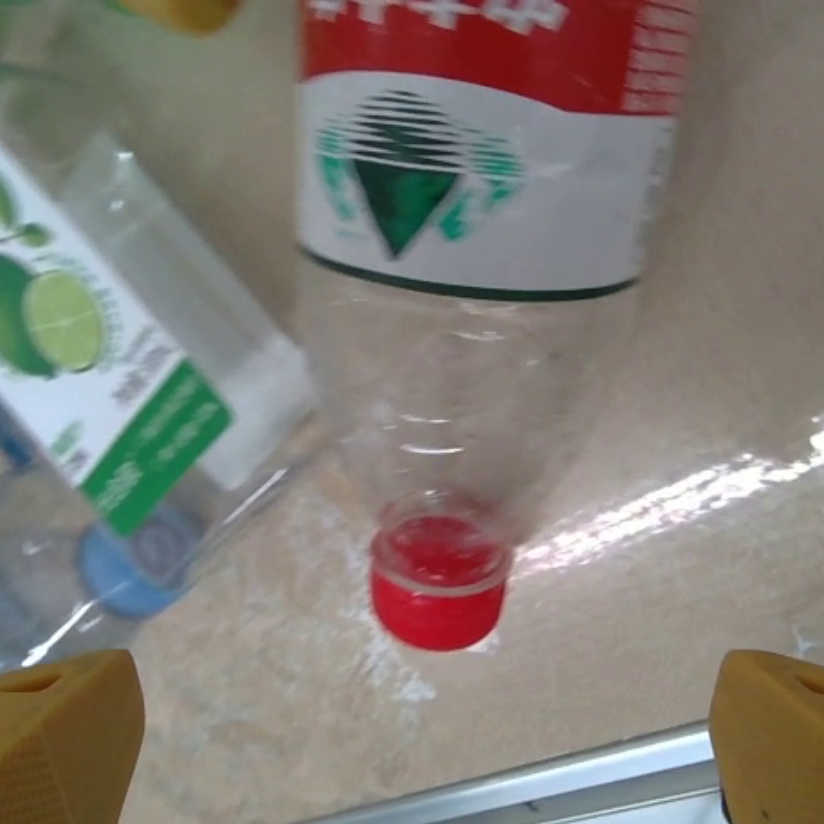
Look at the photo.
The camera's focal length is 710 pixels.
Input: If the red cap seen at (440, 586) is struck on the side facing away from the aluminium rail seen at (570, 796), which way does it get knocked from the camera's view, right or left?
Output: right
Input: To slip past the aluminium rail seen at (570, 796) without contact, should the gripper travel along the left or right part of the frame?
Output: left
Input: Is it wrong to say the red cap seen at (440, 586) isn't to the left of the lime-labelled bottle seen at (65, 363)?
Output: no
Input: In a top-to-bottom list of what's in the photo, would the lime-labelled bottle seen at (65, 363) be placed after the aluminium rail seen at (570, 796)?
Output: no
Input: Before grasping, the arm should get the lime-labelled bottle seen at (65, 363) into the image centre. Should the camera yaw left or right?
Output: left
Input: Trimming the picture strip by strip from its bottom, does the lime-labelled bottle seen at (65, 363) survive longer than the aluminium rail seen at (570, 796)?
Output: yes
